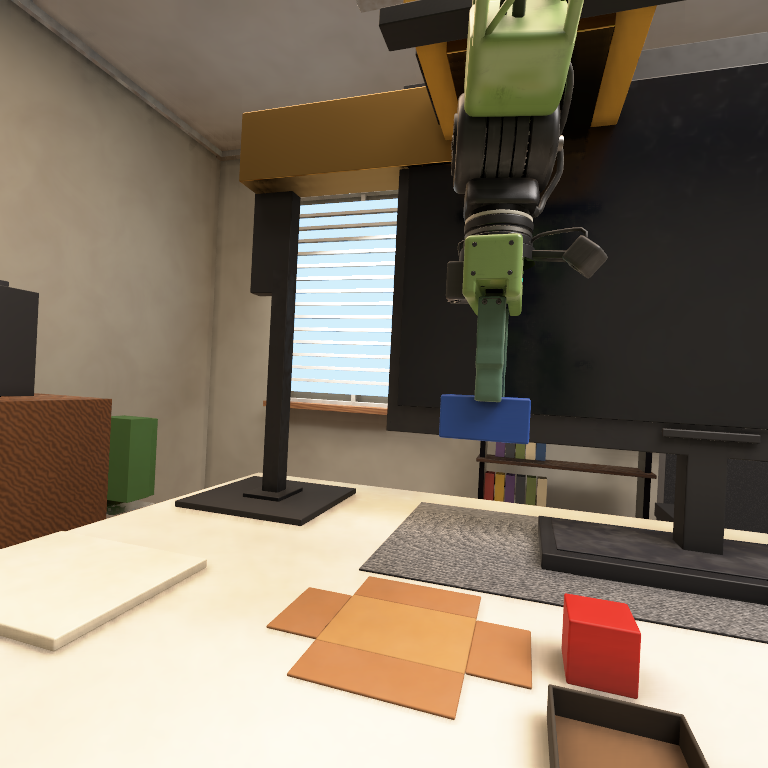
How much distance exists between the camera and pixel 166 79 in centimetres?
270.9

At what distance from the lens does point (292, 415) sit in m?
3.40

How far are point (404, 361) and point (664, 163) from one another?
485mm

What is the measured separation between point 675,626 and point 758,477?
4.204ft

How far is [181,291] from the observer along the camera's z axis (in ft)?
10.74

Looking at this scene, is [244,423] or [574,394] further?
[244,423]

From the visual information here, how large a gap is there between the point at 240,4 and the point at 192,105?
1.00 meters

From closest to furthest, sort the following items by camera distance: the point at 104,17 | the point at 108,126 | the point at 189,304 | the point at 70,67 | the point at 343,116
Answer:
the point at 343,116 < the point at 104,17 < the point at 70,67 < the point at 108,126 < the point at 189,304

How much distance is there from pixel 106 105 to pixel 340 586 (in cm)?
318.2

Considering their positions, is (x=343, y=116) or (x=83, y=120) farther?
(x=83, y=120)

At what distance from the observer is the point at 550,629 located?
47.7 cm

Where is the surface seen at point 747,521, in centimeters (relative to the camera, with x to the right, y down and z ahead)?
(114.6, 43.4, 144.8)

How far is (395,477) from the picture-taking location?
10.355ft

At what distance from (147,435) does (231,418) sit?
1.29m

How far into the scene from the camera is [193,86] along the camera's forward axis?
276.2 centimetres

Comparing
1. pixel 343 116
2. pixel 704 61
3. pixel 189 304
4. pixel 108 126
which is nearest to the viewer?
pixel 704 61

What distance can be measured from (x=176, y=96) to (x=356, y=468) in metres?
2.66

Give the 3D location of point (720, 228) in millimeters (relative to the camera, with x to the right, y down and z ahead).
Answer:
(477, -221, 651)

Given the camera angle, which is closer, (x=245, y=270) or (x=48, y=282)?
(x=48, y=282)

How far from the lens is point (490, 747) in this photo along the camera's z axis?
1.037 ft

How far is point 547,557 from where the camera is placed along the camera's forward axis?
0.63m

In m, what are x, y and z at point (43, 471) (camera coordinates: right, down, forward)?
(-0.834, 0.214, 1.125)

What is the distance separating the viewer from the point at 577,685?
0.39m
